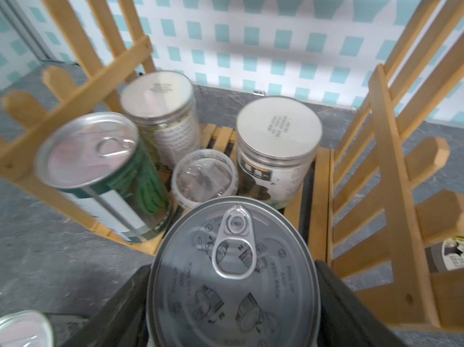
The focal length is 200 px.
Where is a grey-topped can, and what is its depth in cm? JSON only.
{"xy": [234, 285], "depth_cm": 8.8}
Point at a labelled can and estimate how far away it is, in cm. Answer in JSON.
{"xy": [92, 160], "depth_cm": 15.3}
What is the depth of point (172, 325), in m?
0.082
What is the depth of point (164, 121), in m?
0.220
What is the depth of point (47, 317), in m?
0.165
